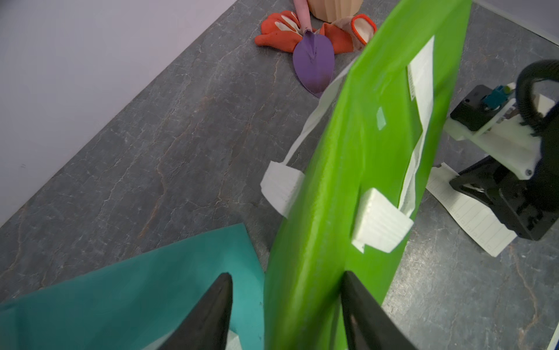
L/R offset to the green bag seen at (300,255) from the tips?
Right: 0.7 cm.
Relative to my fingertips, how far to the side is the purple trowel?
Right: 5.4 cm.
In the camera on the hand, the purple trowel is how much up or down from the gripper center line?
Up: 10.6 cm.
